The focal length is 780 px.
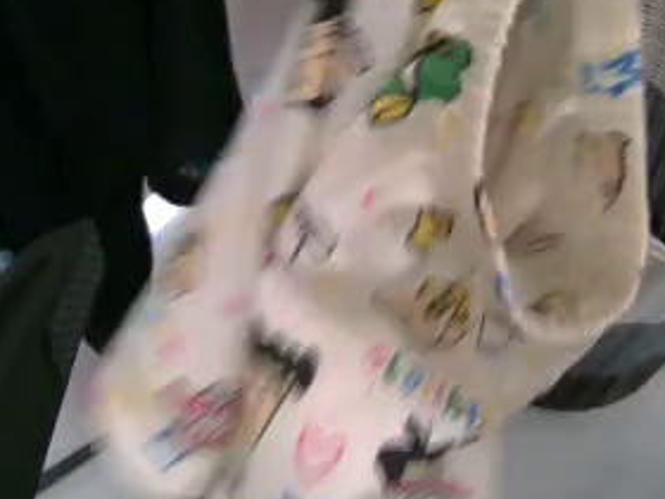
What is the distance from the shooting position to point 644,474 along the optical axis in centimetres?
96.2

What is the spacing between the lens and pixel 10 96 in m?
0.525

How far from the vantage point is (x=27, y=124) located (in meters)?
0.543

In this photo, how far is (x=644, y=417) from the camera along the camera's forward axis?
39.98 inches

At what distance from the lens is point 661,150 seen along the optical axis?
107.5 cm

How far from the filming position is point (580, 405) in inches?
39.35
